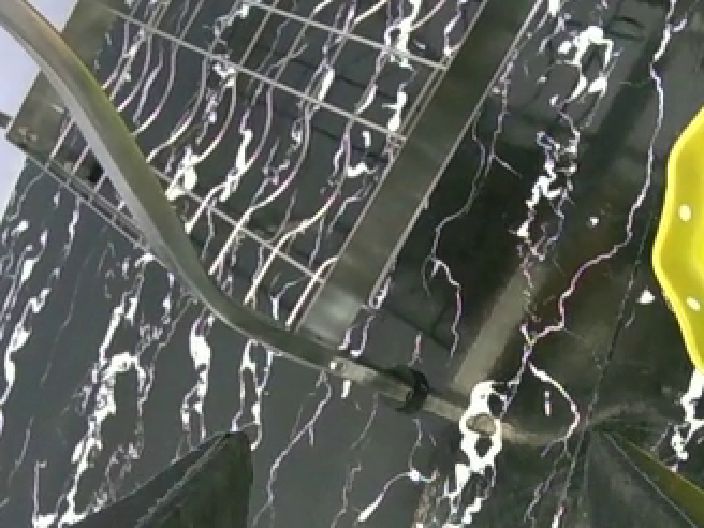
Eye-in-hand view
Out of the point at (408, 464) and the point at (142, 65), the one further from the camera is the point at (142, 65).
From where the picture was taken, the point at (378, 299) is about 46.2 centimetres away.
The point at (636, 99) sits 40.3 centimetres from the camera.
